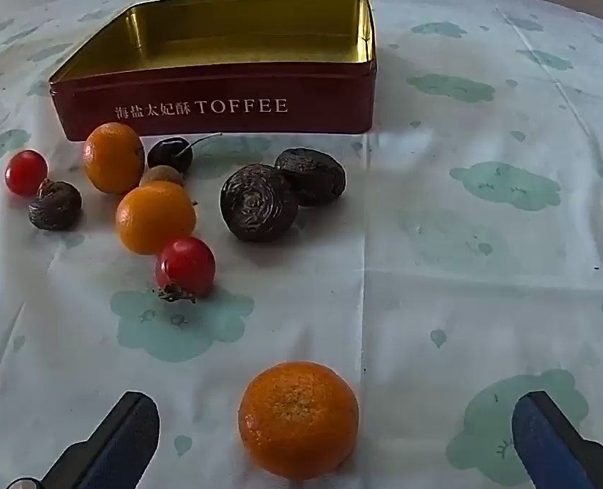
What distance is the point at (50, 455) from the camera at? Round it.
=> 15 cm
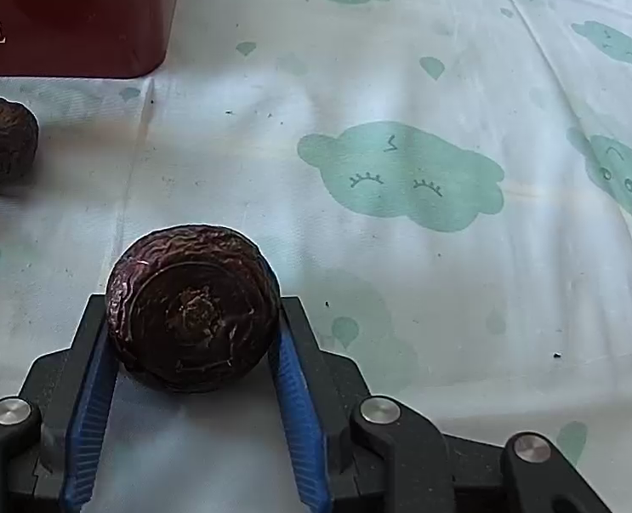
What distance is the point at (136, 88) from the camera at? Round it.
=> 17 cm
